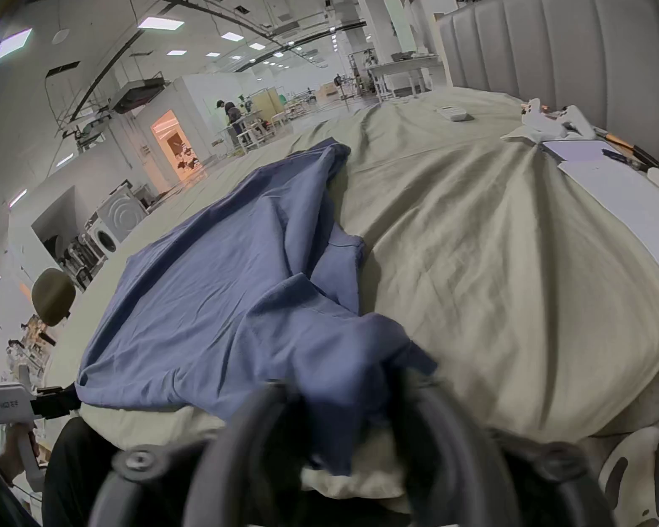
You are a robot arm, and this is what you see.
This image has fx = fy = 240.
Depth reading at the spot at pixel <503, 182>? It's about 21.0 cm away.
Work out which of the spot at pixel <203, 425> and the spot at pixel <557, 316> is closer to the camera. The spot at pixel <557, 316> is nearer.
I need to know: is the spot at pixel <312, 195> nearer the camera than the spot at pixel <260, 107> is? yes
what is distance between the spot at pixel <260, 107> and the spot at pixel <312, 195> Somewhere around 731.5 cm.
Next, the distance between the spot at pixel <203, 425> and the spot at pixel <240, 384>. About 5.7 cm, straight-line.
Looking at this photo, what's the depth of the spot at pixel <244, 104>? Depth: 566.1 cm.
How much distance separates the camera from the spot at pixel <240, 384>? Around 13.7 cm.
